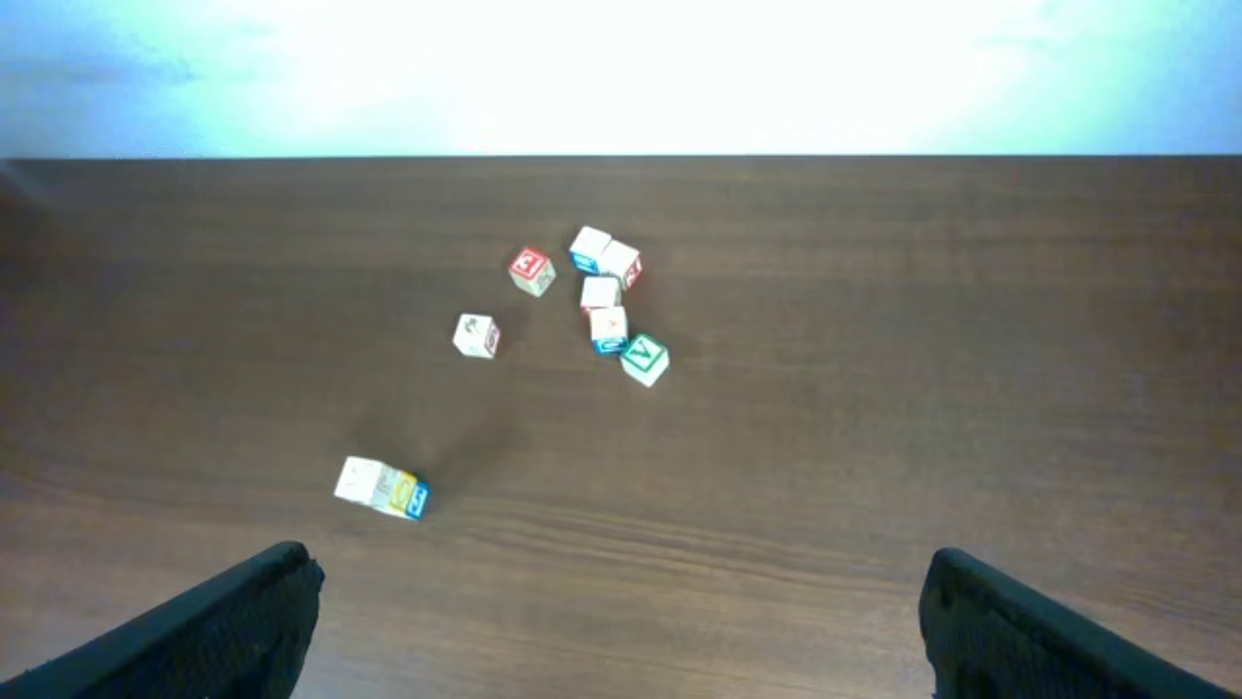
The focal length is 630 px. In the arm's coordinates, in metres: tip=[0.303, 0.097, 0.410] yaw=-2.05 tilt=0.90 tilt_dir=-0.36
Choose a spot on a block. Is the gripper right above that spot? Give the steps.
Block: pixel (377, 486)
Going straight down, the gripper lands at: (694, 644)
Offset right in the image ≈ -0.228 m
Offset up in the image ≈ 0.103 m
Image right, in the arm's axes = (cos(yaw), sin(yaw)) = (cos(-2.05), sin(-2.05)) = (-0.461, -0.887)
Image up, in the arm's axes = (-sin(yaw), cos(yaw)) = (0.887, -0.461)
Move = offset right × image right + offset up × image up = -0.228 × (-0.461, -0.887) + 0.103 × (0.887, -0.461) = (0.196, 0.155) m
Goal = tip + move = (0.303, 0.097) + (0.196, 0.155) = (0.499, 0.252) m
Distance to move = √(0.196² + 0.155²) = 0.250 m
Lined up (within 0.02 m)? 0.250 ≥ 0.02, so no
